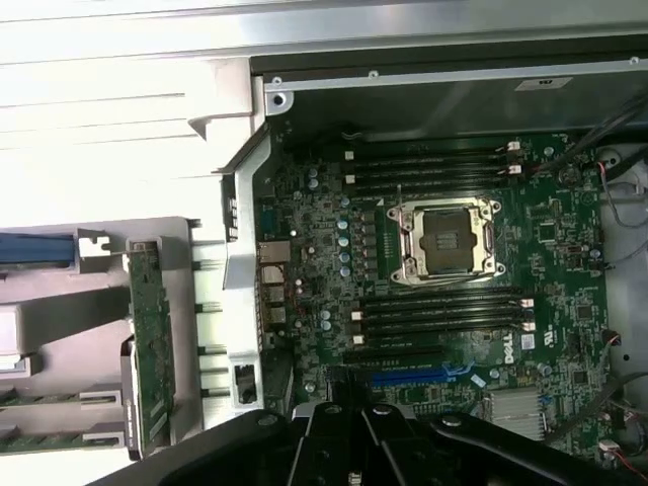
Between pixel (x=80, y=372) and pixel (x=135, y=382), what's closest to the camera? pixel (x=135, y=382)
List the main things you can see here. Motherboard, processor socket, metal case, cables, grey tray, circuit card, black gripper
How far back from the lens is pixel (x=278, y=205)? 35.4 centimeters
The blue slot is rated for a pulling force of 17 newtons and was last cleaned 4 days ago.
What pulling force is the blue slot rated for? The blue slot is rated for 17 newtons.
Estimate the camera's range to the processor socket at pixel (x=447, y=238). 35.2 centimeters
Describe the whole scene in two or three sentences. An open metal computer case shows a green Dell motherboard with a bare processor socket in the middle. A grey tray holding a green circuit card and other parts sits to the left on a white surface. Black gripper parts reach in from the bottom edge.
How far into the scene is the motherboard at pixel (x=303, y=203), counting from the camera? 35.4 centimeters
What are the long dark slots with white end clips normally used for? Holding memory modules
